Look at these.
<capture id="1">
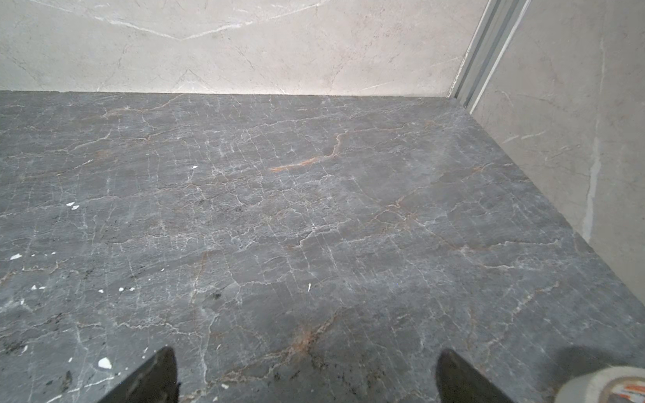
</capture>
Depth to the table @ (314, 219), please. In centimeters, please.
Depth: 24.1 cm.

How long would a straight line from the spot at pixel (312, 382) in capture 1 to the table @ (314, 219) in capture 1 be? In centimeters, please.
Roughly 12.2 cm.

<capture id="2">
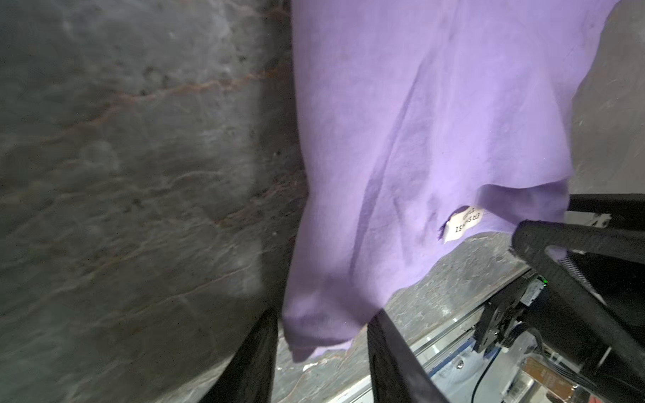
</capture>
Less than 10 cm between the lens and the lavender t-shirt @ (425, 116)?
Yes.

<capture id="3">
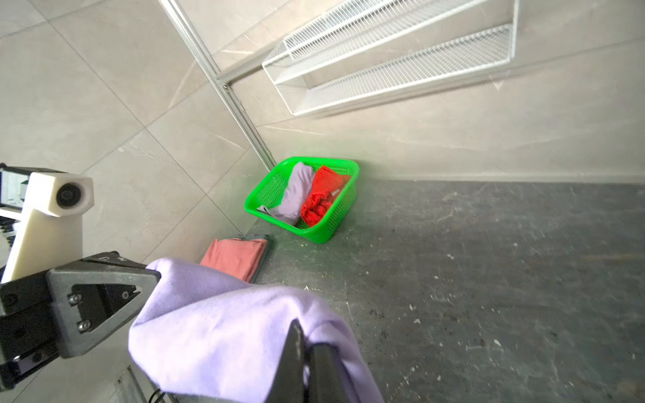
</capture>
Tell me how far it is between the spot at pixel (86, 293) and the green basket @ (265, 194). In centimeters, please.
It's about 64.6 cm.

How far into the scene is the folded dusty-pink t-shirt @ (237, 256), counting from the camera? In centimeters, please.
It's 66.8 cm away.

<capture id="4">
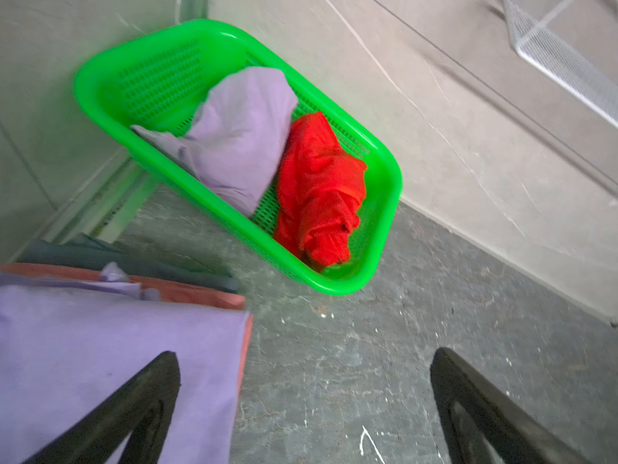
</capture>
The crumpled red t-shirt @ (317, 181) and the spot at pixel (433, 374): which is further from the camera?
The crumpled red t-shirt @ (317, 181) is further.

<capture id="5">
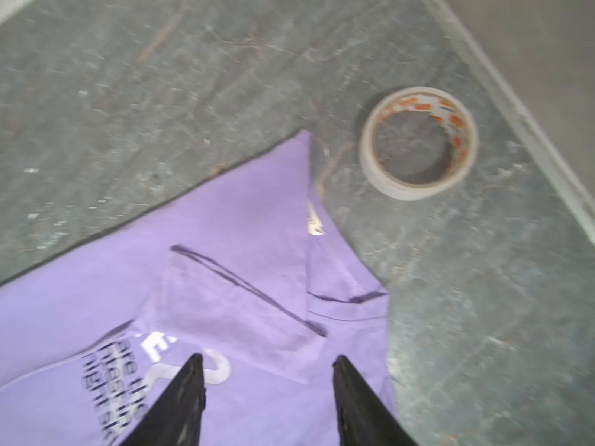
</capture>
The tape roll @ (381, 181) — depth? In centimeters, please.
Its depth is about 23.2 cm.

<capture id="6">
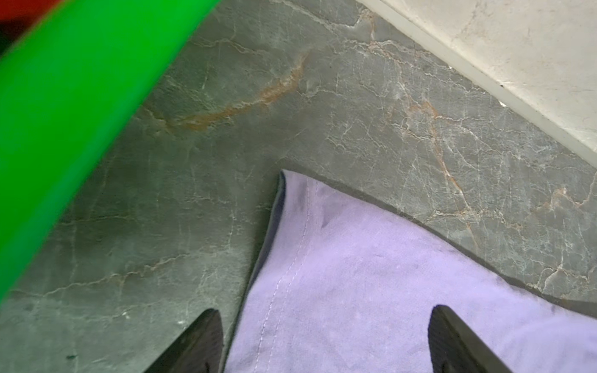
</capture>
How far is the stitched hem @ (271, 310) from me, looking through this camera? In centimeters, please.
Estimated at 14.5 cm.

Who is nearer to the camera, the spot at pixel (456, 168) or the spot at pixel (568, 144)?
The spot at pixel (456, 168) is closest.

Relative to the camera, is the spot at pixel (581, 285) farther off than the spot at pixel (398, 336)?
Yes.

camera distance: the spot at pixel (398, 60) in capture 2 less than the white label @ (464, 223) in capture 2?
Yes.

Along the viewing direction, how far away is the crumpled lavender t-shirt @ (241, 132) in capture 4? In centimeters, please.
Estimated at 34.9 cm.

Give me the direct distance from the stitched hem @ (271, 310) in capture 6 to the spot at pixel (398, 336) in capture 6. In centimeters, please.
Around 8.1 cm.

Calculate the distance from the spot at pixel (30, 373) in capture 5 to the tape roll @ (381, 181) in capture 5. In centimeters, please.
About 41.0 cm.

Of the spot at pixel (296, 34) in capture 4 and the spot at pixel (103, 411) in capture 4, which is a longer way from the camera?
That's the spot at pixel (296, 34) in capture 4.

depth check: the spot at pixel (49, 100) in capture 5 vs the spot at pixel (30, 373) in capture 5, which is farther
The more distant is the spot at pixel (49, 100) in capture 5.

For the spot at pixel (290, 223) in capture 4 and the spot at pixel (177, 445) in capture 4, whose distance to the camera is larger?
It's the spot at pixel (290, 223) in capture 4.

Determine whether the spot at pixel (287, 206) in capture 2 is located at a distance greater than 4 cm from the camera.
Yes.

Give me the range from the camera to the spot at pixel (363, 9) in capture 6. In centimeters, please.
I'd say 17.7 cm.

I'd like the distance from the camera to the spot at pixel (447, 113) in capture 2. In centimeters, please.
Roughly 7.7 cm.

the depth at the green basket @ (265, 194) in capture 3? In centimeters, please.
About 82.4 cm.

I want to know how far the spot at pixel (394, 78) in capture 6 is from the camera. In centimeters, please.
I'd say 18.2 cm.

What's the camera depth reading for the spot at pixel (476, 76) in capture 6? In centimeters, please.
Depth: 21.2 cm.

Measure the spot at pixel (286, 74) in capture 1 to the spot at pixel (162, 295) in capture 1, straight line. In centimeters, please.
Roughly 34.6 cm in a straight line.

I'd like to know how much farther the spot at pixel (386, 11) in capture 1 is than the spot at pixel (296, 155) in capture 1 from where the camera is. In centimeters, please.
Around 7.8 cm deeper.

